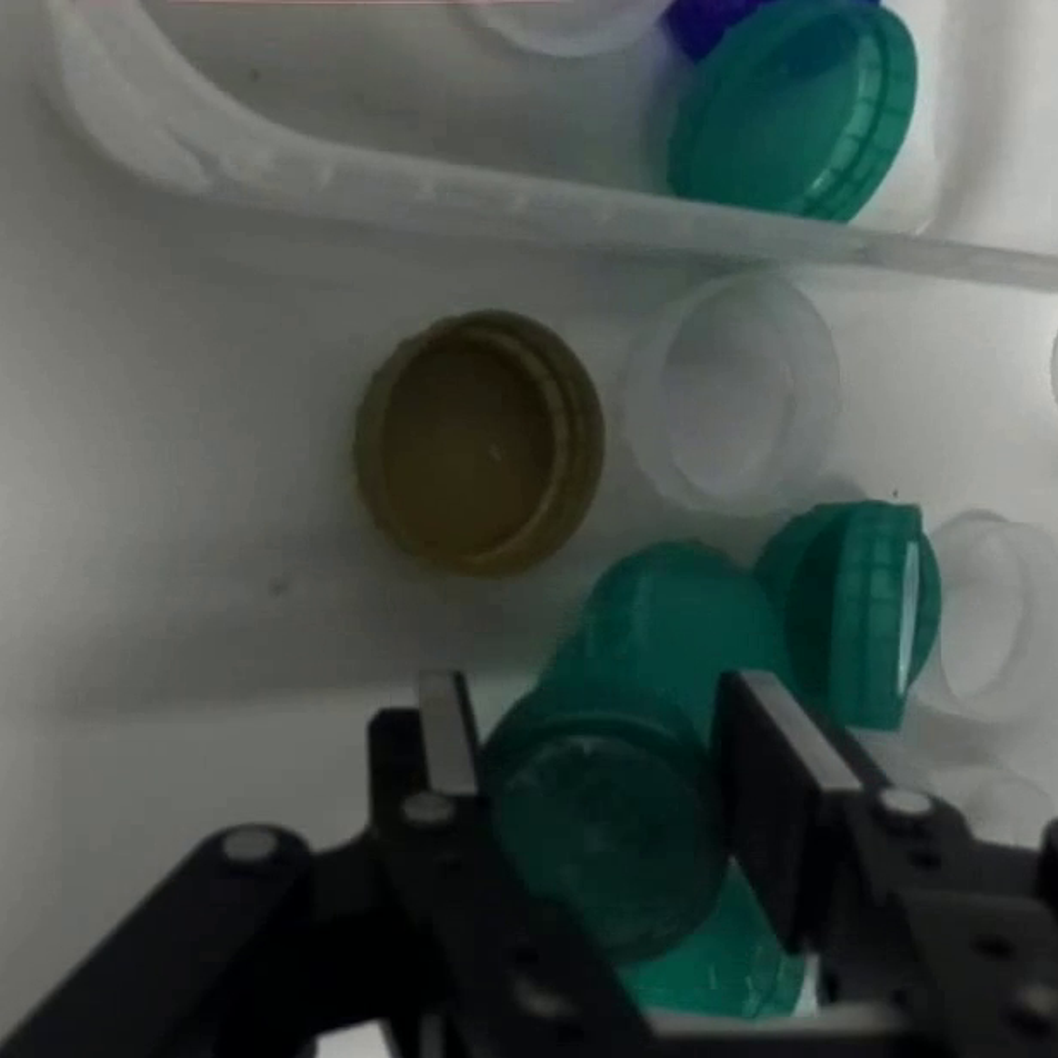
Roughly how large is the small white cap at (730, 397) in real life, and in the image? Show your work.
Actual size ~ 4.1 cm
Edges: (730, 277), (730, 512)
Apparent size = 512 - 277 = 235 px
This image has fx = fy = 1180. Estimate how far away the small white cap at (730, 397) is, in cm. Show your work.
Depth = focal length * actual size / apparent size = 1180 * 4.1 / 235 = 20.6 cm
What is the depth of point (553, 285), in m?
0.190
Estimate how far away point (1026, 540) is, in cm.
24.6
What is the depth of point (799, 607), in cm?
20.4
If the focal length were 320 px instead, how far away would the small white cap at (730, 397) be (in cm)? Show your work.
Depth = focal length * actual size / apparent size = 320 * 4.1 / 235 = 5.6 cm
